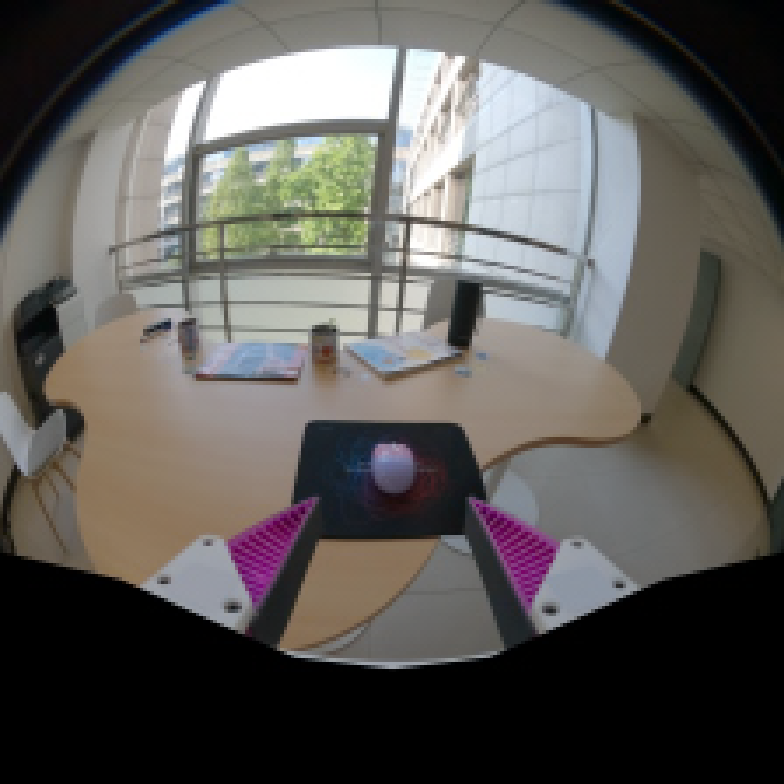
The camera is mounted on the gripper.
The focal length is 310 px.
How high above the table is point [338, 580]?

About 0 millimeters

